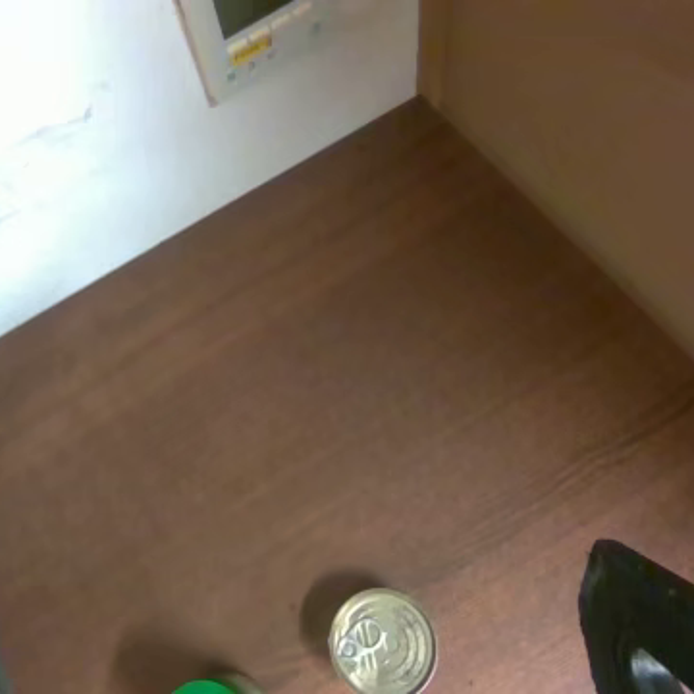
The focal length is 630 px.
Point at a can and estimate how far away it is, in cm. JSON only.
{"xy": [380, 637], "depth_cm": 44.4}
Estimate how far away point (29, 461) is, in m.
0.58
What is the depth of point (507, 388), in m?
0.54
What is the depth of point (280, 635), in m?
0.48
